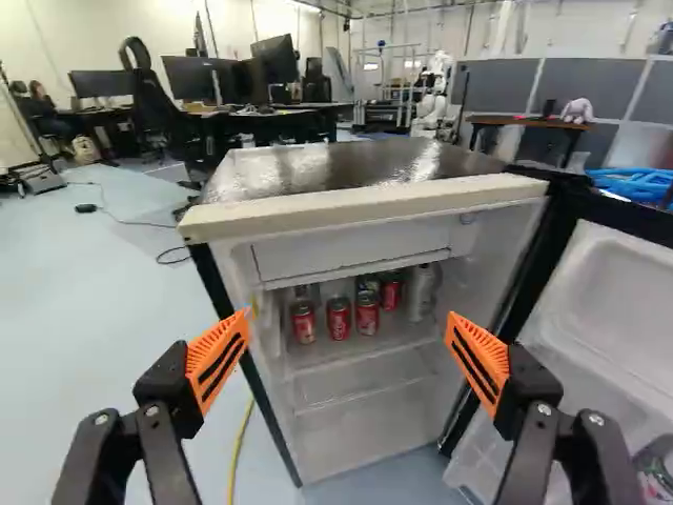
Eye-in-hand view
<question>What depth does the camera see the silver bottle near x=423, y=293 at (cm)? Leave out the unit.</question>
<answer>60.4</answer>
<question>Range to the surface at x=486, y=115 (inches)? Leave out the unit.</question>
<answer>110.0</answer>
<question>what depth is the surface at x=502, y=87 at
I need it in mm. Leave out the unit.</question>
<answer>2688</answer>
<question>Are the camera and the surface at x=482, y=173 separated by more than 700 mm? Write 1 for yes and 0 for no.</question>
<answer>0</answer>
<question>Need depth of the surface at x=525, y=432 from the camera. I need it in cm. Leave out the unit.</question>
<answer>9.4</answer>
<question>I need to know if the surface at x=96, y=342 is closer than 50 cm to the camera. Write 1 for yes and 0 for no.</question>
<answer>0</answer>
